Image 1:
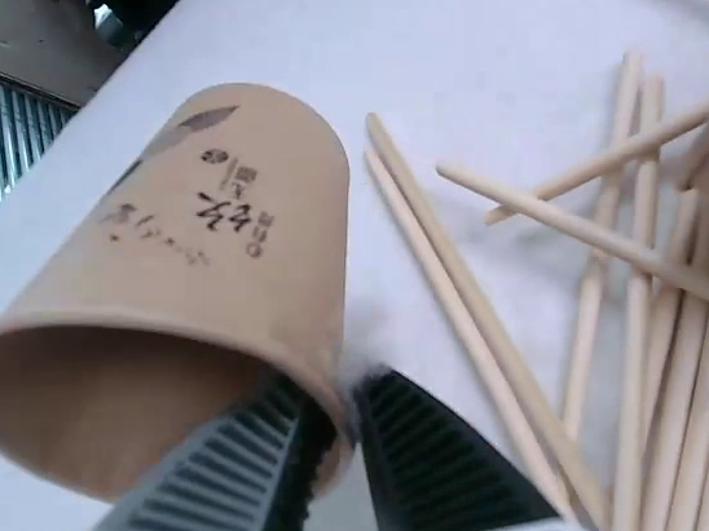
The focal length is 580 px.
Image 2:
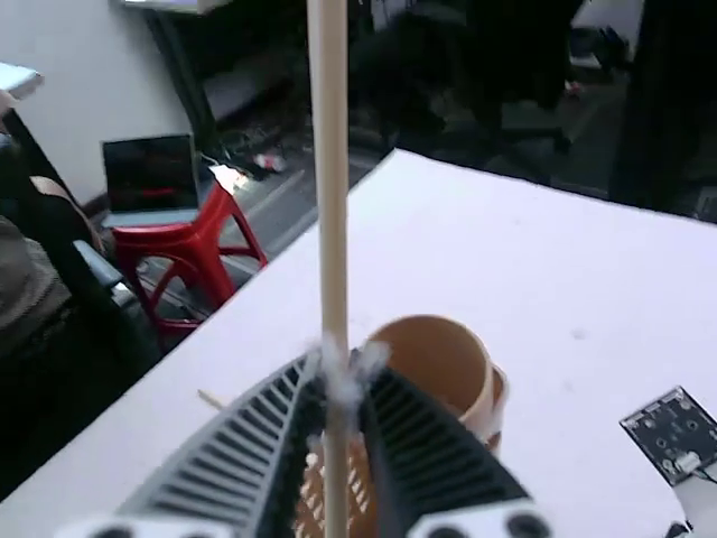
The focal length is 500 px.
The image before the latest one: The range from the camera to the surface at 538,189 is seventeen centimetres.
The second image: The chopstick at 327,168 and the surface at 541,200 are sixty centimetres apart.
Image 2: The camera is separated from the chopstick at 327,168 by ten centimetres.
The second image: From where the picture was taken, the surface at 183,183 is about one hundred thirty-five centimetres away.
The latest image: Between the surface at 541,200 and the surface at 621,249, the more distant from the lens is the surface at 541,200.
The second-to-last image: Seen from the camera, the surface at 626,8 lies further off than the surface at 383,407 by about six centimetres.
